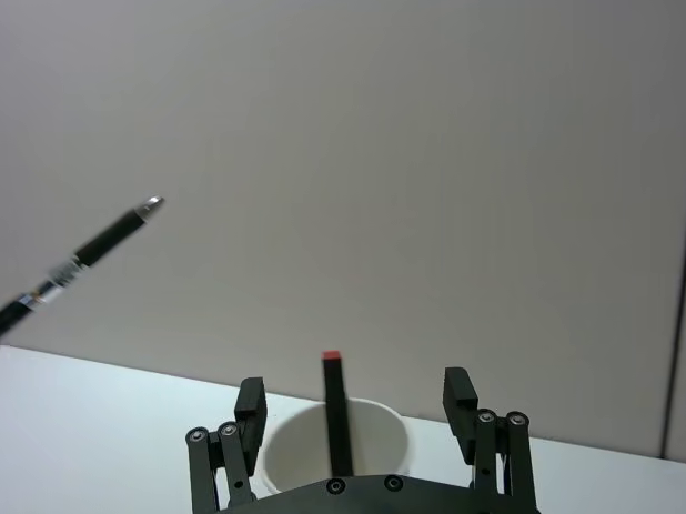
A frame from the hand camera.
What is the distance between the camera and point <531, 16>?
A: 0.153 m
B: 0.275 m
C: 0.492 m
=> B
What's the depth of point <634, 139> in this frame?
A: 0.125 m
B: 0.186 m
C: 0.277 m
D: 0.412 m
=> C
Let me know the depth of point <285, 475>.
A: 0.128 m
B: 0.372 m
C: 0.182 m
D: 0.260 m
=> D
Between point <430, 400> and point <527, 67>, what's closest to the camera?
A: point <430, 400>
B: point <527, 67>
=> B
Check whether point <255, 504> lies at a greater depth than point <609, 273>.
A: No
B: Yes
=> A
